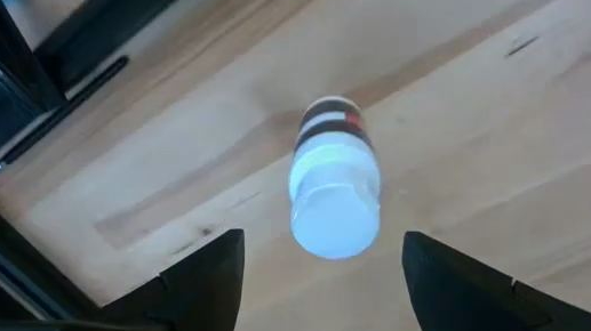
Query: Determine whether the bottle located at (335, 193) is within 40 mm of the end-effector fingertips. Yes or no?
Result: Yes
